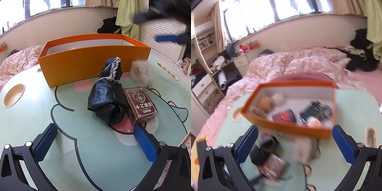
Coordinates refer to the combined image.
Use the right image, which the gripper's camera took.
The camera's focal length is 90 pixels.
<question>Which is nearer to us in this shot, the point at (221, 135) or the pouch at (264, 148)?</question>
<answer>That would be the pouch at (264, 148).</answer>
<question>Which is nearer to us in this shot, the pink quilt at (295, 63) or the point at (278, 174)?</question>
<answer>That would be the point at (278, 174).</answer>
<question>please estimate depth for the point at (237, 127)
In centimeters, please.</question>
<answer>I'd estimate 28.8 cm.</answer>
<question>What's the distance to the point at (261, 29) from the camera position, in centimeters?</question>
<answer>It's about 124.4 cm away.</answer>
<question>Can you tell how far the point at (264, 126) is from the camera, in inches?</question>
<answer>It's about 9.3 in away.</answer>
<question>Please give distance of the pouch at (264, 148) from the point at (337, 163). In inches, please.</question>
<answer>That's roughly 6.4 in.</answer>
